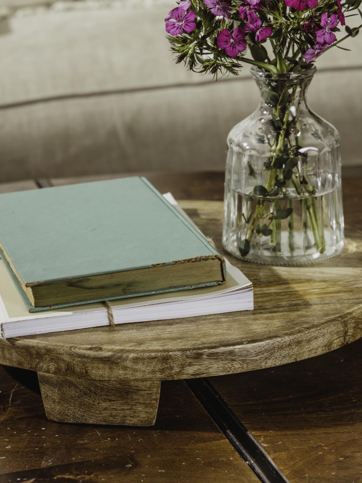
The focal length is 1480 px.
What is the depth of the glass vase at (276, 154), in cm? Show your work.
Opposite edges: (288, 73), (287, 266)
Physical size ≈ 16.6 cm
Size in the image = √((288 − 287)² + (266 − 73)²) = 193 px
Distance from the camera = focal length × physical size ÷ size in the image = 1480 × 16.6 ÷ 193 = 127.3 cm
